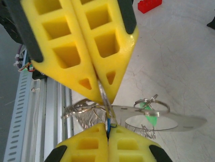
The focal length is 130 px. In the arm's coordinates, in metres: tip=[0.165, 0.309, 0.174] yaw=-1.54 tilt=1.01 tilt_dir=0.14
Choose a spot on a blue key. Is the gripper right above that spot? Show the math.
Blue key: pixel (109, 124)
Where the gripper would land: (124, 148)
Error right in the picture ≈ 0.003 m
Error up in the picture ≈ 0.002 m
Picture right, in the arm's axes = (cos(yaw), sin(yaw)) = (cos(-1.54), sin(-1.54)) = (0.031, -1.000)
Picture up, in the arm's axes = (-sin(yaw), cos(yaw)) = (1.000, 0.031)
Move = error right * picture right + error up * picture up = 0.003 * (0.031, -1.000) + 0.002 * (1.000, 0.031) = (0.002, -0.003) m
New position = tip + move = (0.165, 0.309) + (0.002, -0.003) = (0.167, 0.306) m
Length of the move = sqrt(0.002^2 + (-0.003)^2) = 0.004 m
Lined up (within 0.02 m)? 0.004 < 0.02, so yes
